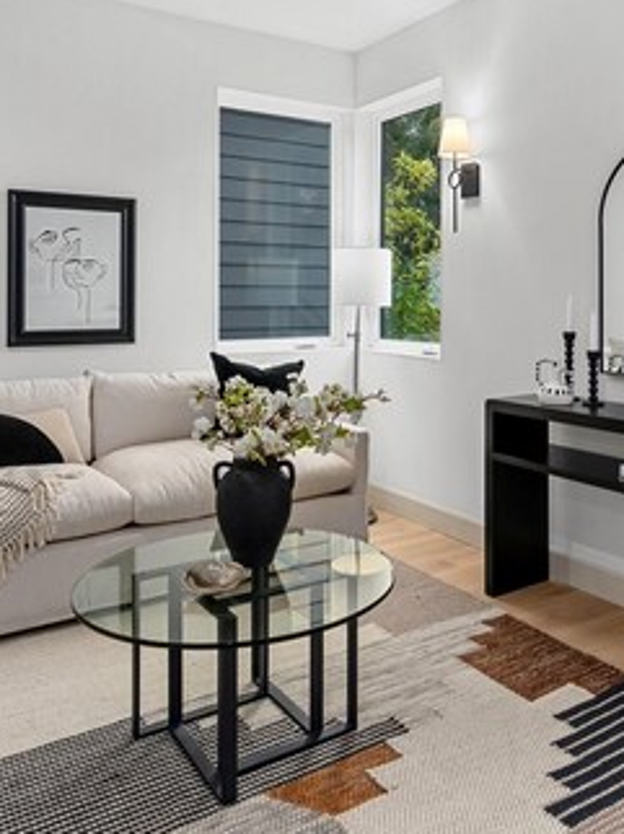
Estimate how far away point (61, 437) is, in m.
3.42
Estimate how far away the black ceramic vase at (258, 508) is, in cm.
215.4
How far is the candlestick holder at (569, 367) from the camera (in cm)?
326.6
